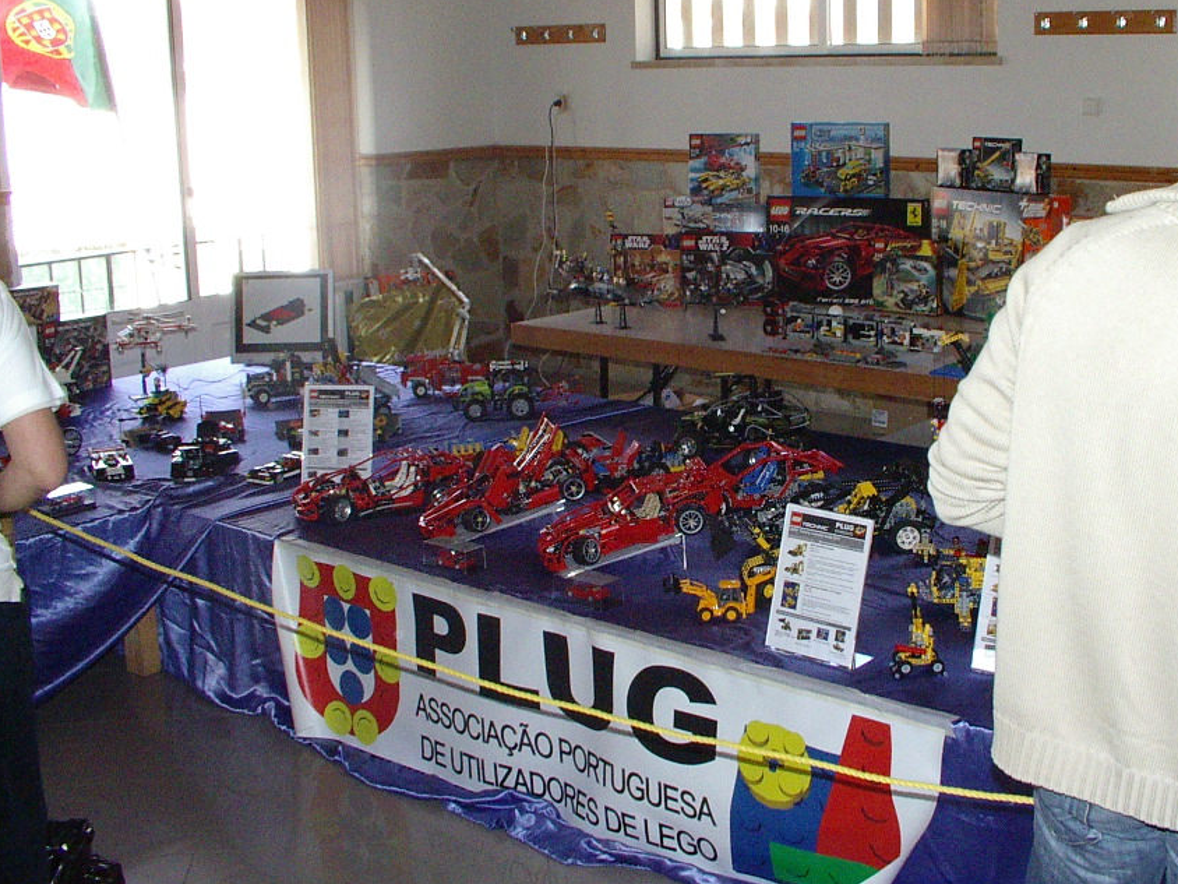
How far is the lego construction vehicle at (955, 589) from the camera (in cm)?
333.0
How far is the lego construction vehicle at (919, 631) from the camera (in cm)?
299.0
